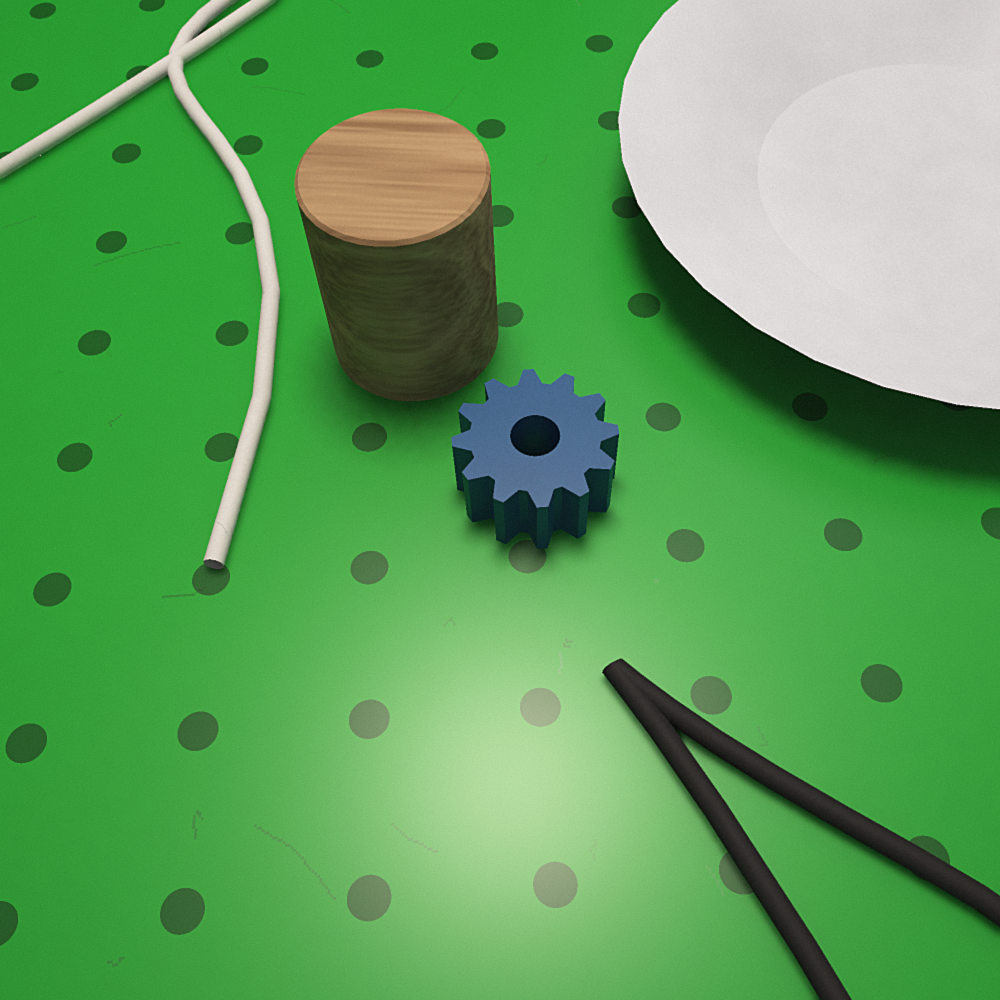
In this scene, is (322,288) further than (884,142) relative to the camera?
No

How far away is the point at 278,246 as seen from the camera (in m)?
0.279

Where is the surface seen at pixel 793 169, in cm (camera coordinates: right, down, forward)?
(7.6, -8.5, 28.1)

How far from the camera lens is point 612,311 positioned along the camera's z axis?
0.865ft

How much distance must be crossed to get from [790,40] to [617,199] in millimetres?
70

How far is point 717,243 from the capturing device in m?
0.254

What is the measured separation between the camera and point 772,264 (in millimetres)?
258

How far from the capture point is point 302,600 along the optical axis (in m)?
0.226

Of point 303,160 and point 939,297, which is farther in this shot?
point 939,297

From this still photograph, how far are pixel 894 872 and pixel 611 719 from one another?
0.186 feet

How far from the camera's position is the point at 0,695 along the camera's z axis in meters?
0.217

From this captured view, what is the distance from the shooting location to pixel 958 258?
0.865ft

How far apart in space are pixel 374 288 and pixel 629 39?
148 millimetres

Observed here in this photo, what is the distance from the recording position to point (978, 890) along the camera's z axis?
18.8cm

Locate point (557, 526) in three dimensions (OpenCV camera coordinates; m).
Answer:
(0.012, 0.006, 0.231)

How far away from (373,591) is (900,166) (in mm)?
175

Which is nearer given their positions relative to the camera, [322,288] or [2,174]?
[322,288]
